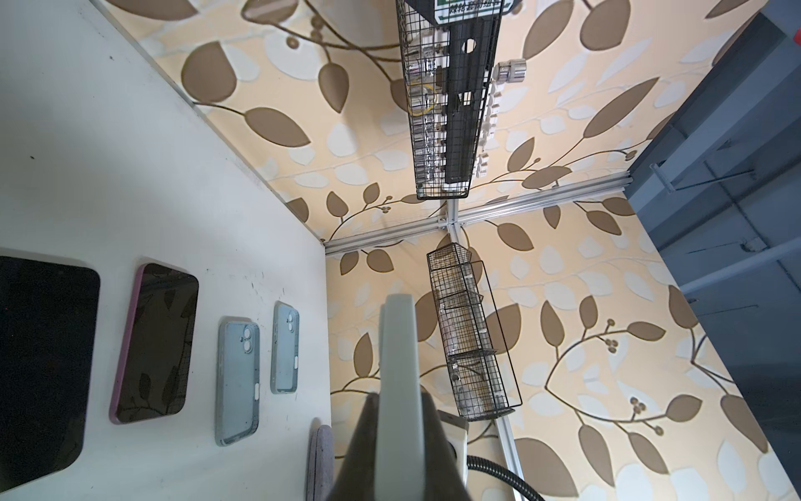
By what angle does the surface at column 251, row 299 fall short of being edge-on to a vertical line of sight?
approx. 90 deg

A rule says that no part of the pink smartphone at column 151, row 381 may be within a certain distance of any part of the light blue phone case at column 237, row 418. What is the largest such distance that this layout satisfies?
approx. 56 mm

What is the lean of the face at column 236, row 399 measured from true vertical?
approx. 89 deg

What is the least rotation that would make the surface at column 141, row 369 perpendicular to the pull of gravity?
approx. 2 deg

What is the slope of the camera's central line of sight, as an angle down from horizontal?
approx. 5 deg

